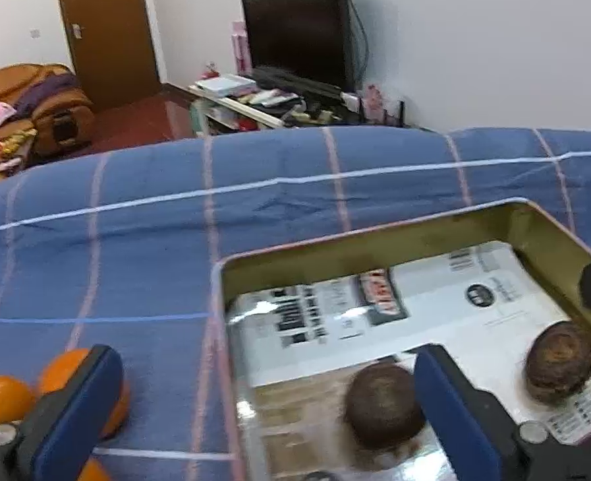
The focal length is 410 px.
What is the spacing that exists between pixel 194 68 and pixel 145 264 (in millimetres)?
3410

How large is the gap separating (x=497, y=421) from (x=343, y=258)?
0.512ft

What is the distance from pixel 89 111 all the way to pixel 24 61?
4.302ft

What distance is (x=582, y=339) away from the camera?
158 millimetres

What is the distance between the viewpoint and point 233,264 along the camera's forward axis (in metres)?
0.207

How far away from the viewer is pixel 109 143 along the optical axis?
9.607 feet

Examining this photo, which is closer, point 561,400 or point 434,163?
point 561,400

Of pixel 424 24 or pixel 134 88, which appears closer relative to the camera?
pixel 424 24

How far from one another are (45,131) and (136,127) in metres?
0.818

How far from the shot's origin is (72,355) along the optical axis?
171mm

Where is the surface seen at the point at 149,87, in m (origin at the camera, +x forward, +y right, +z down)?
(3.981, -1.579, -1.681)

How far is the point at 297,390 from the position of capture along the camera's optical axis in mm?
189

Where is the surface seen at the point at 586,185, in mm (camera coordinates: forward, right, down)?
(262, 237, -44)

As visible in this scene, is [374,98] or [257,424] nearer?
[257,424]

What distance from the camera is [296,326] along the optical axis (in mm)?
220

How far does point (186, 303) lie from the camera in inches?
9.67

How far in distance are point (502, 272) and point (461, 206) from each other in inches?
2.18

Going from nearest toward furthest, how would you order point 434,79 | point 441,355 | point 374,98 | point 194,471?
point 441,355 → point 194,471 → point 434,79 → point 374,98

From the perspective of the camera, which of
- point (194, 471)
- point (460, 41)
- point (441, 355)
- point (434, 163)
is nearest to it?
point (441, 355)

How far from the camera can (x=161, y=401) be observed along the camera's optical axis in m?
0.188

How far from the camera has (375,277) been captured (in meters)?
0.240

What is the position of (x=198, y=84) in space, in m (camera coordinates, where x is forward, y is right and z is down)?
(2.094, -0.532, -0.873)

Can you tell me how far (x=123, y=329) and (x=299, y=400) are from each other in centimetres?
11.9
